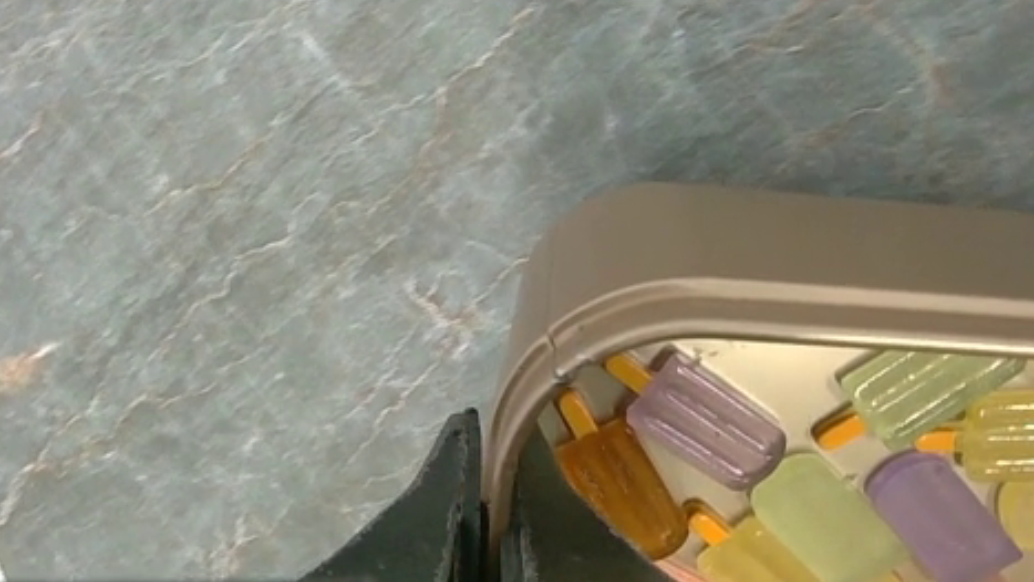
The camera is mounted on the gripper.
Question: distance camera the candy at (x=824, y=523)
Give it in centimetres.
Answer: Close to 16.4 cm.

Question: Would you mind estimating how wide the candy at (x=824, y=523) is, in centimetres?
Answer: Approximately 1.7 cm.

